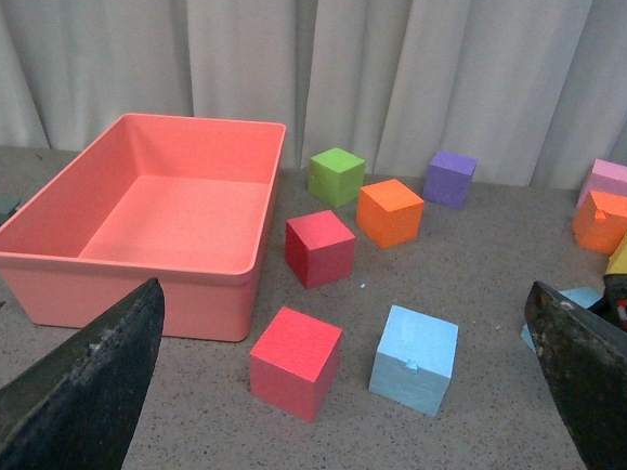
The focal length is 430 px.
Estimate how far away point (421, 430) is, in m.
0.363
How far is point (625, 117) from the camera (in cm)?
65.6
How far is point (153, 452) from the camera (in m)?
0.336
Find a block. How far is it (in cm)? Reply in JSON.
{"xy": [296, 355], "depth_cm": 34.9}
